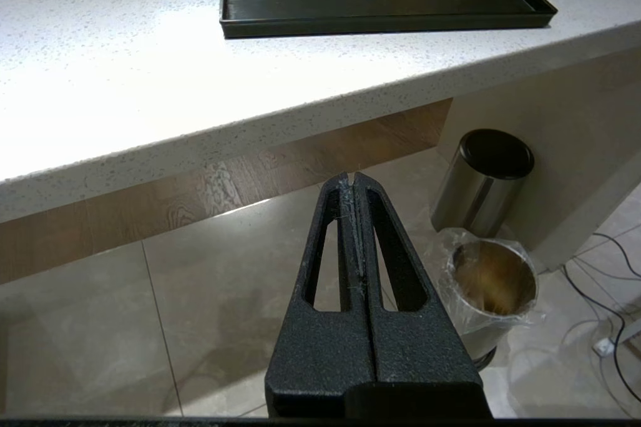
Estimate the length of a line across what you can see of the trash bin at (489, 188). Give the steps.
Real size ≈ 19.4 cm
Opposite edges: (448, 171), (513, 199)
Size in the image = √((513 − 448)² + (199 − 171)²) = 71 px
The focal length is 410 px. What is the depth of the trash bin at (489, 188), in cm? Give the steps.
Distance from the camera = focal length × real size / size in the image = 410 × 19.4 / 71 = 112.0 cm
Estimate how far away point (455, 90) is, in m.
0.397
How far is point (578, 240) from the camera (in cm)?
110.6
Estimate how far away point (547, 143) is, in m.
1.104
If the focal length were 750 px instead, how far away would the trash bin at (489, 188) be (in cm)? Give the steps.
Distance from the camera = focal length × real size / size in the image = 750 × 19.4 / 71 = 204.9 cm
